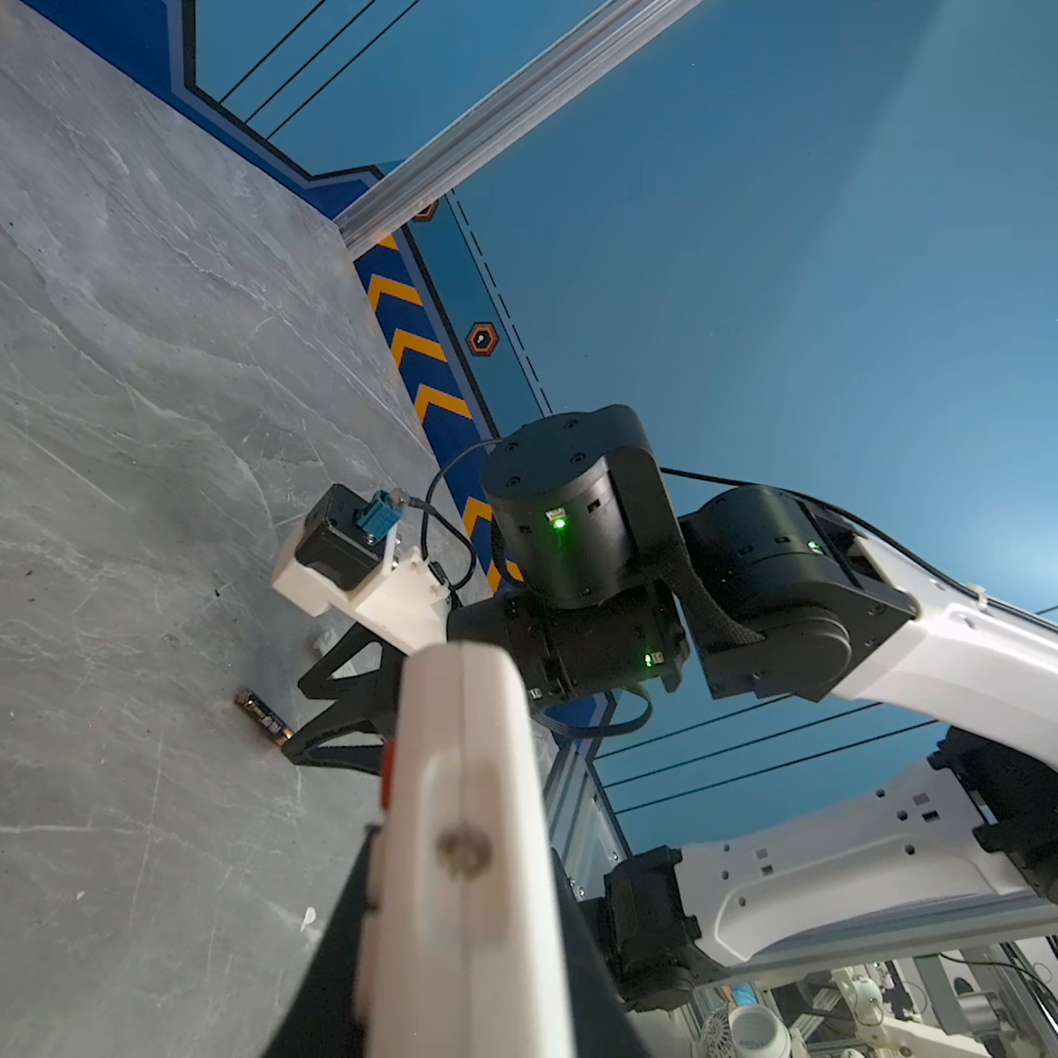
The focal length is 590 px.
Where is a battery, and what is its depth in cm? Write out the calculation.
Pixel: (249, 699)
Opposite edges: (238, 691), (287, 739)
Apparent size = sqrt((287 - 238)**2 + (739 - 691)**2) = 69 px
Physical size ~ 3.8 cm
Distance = focal length * physical size / apparent size = 590 * 3.8 / 69 = 32.5 cm
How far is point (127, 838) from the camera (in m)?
0.253
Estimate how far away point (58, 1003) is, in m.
0.210
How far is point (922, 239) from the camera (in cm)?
62.9
